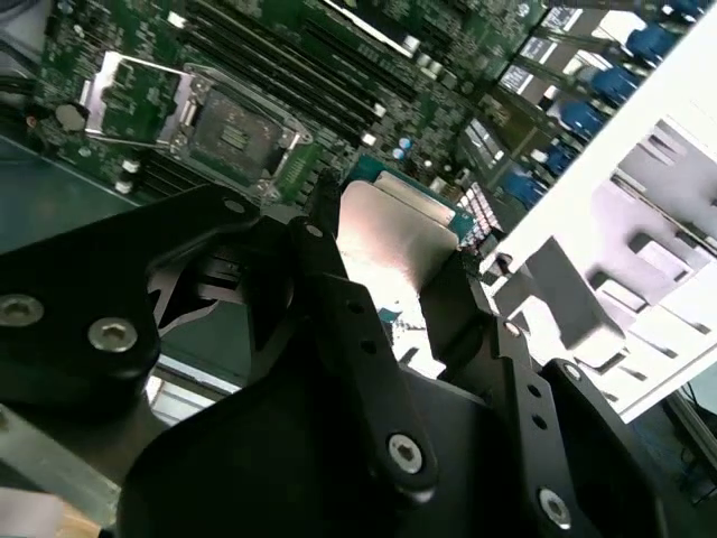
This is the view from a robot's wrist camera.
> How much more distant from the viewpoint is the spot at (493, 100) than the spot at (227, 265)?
177 millimeters.
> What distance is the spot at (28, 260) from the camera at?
I'd say 68 millimeters.
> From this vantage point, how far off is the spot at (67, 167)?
That's 354 millimeters.
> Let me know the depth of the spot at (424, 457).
It's 63 millimeters away.
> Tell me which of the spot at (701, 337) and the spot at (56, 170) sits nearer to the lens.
The spot at (56, 170) sits closer.
